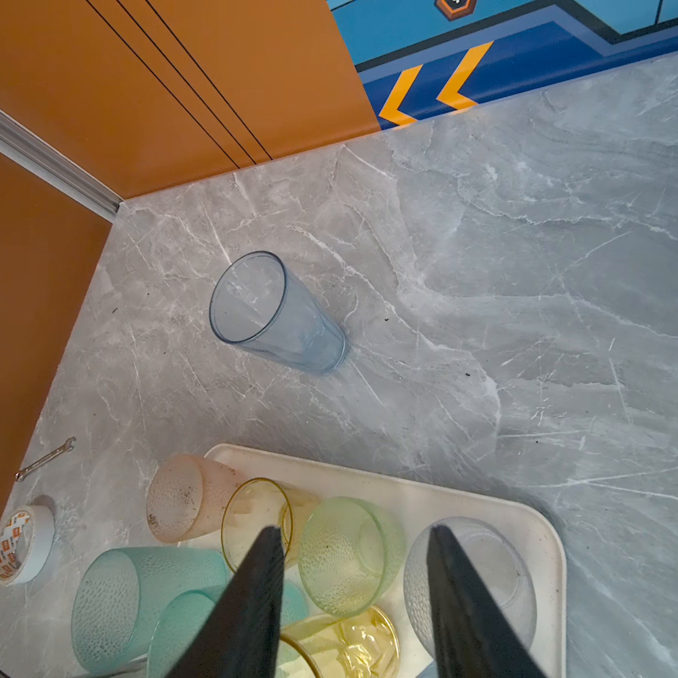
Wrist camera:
**left/right distance from the fingertips to the tray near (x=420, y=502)
(in mm) Use signs: + is right.**
57

**Would the tray remain out ahead of the end effector after it moves 71 millimeters forward? (Y/N)**
Y

